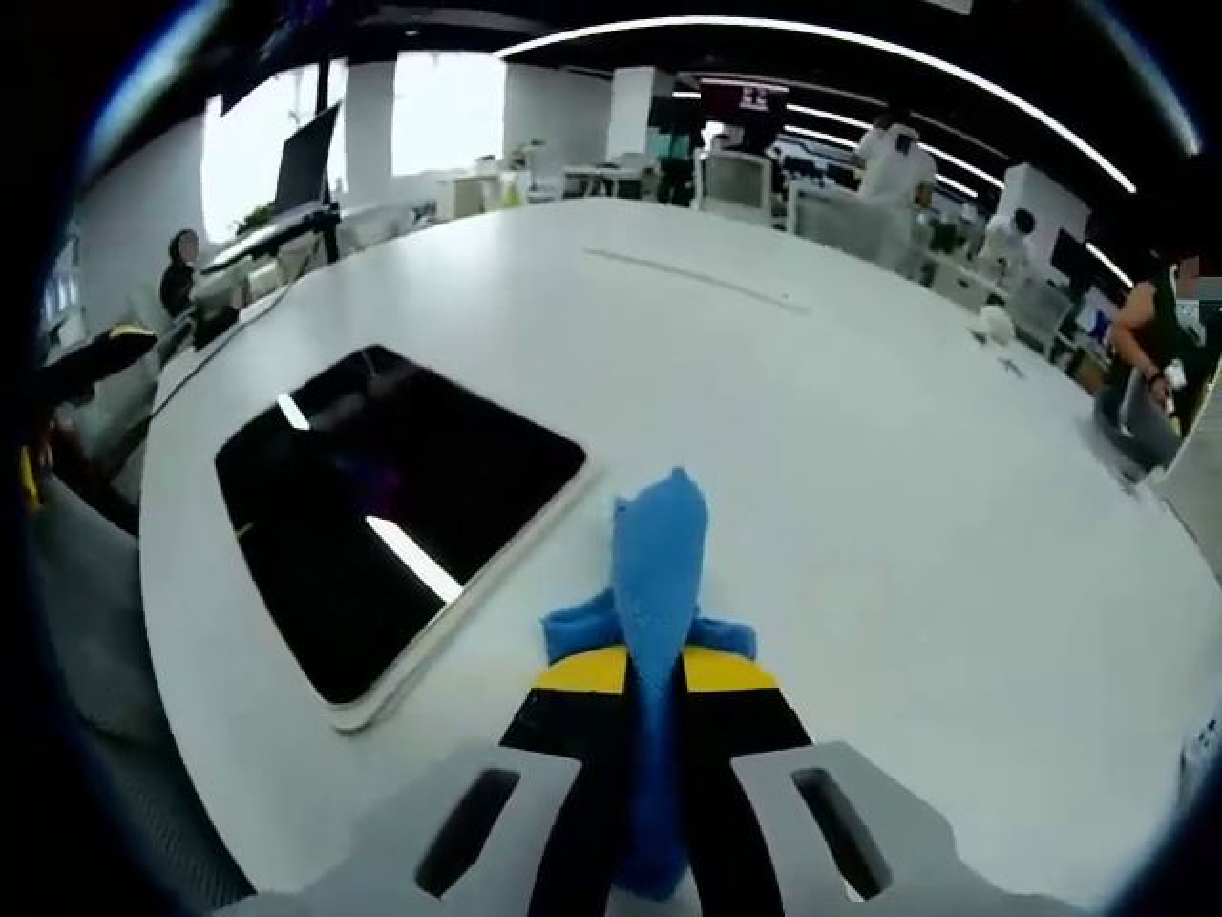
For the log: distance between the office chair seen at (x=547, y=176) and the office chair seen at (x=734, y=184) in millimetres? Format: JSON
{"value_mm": 2023}
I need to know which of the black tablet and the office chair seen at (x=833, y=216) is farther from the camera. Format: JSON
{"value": "office chair"}
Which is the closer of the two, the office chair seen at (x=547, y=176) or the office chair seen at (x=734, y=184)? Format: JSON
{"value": "office chair seen at (x=734, y=184)"}
